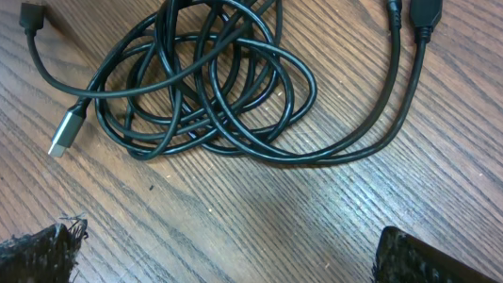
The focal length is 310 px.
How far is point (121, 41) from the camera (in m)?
0.198
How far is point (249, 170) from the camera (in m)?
0.178
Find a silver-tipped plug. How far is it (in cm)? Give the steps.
Location: (70, 125)
Edge pixels: (54, 156), (75, 115)
Span in the image = √((75 − 54)² + (156 − 115)²) = 46 px
Physical span ≈ 3.0 cm
Distance from the camera = focal length × physical span / span in the image = 310 × 3.0 / 46 = 20.2 cm
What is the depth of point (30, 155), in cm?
20.4
